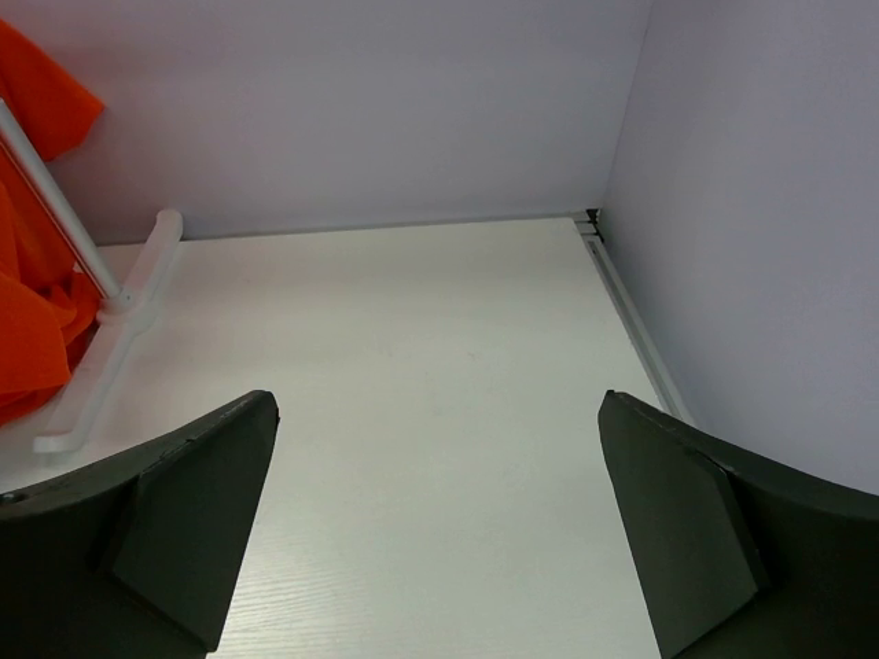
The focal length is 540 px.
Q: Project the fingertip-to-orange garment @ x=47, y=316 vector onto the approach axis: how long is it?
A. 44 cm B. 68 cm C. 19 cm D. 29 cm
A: C
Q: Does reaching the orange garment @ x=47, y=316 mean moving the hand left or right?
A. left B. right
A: A
